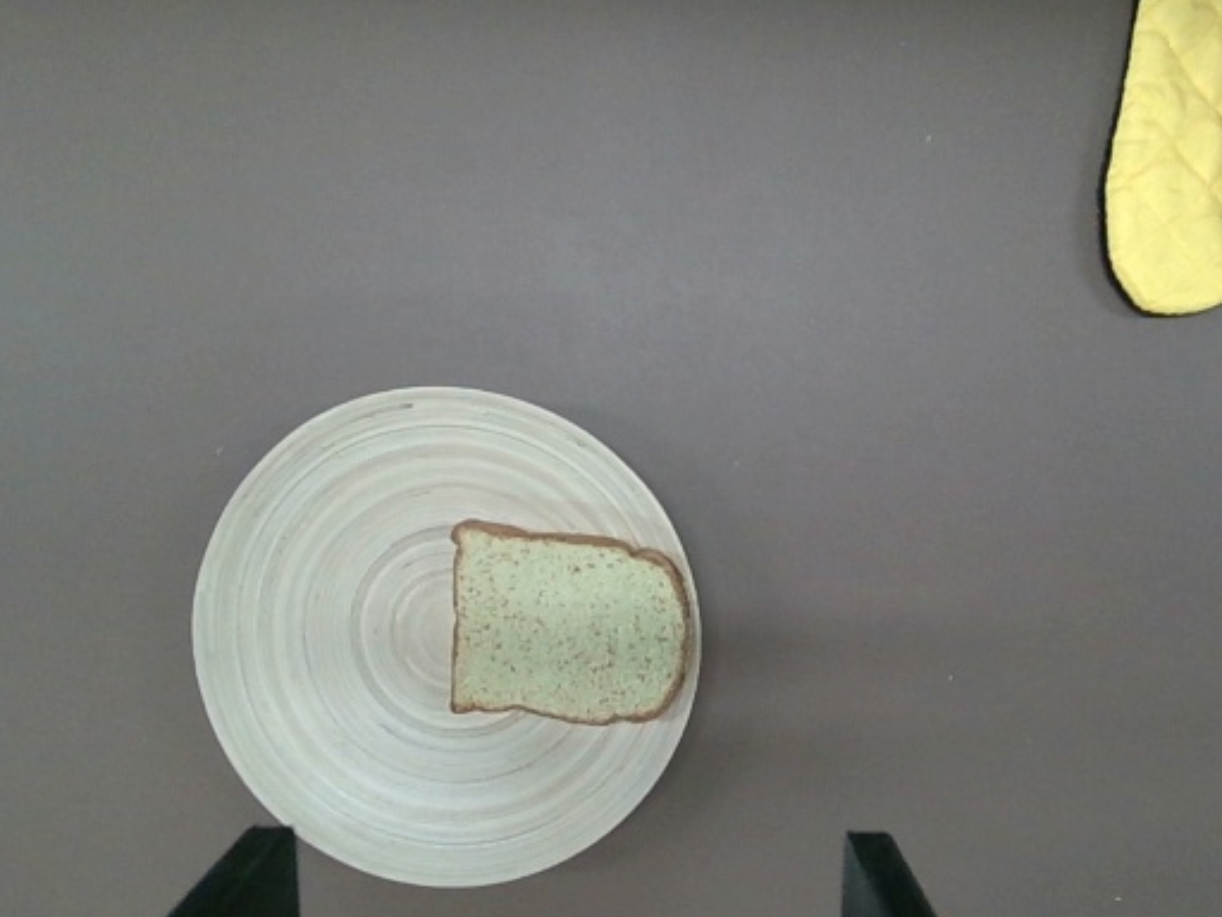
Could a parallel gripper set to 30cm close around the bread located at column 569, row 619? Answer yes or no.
yes
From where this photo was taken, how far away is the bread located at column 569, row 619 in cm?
The z-distance from the camera to the bread located at column 569, row 619 is 53cm.
